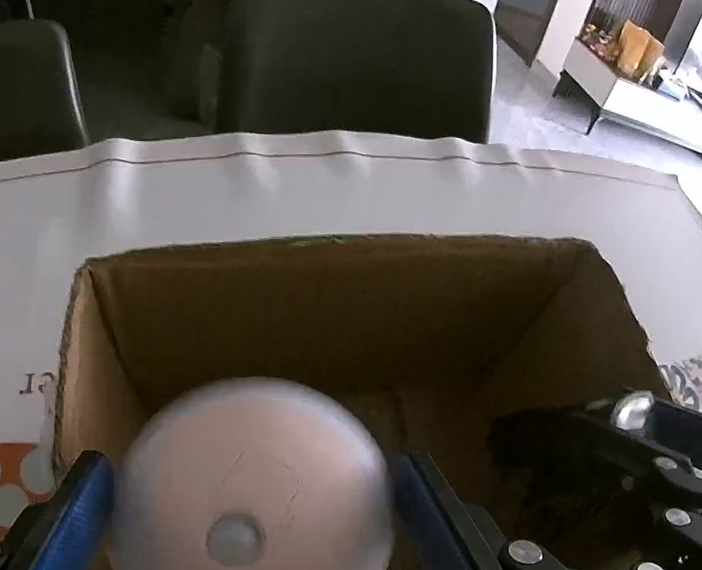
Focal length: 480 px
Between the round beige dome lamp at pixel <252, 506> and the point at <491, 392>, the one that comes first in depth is the round beige dome lamp at pixel <252, 506>.
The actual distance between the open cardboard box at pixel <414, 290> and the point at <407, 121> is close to 0.489 m.
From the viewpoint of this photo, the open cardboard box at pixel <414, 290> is 0.215 m away.
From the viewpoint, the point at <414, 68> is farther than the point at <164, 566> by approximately 0.521 m.
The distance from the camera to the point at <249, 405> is 0.103 m.
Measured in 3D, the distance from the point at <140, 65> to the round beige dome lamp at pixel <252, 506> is 2.116 m.
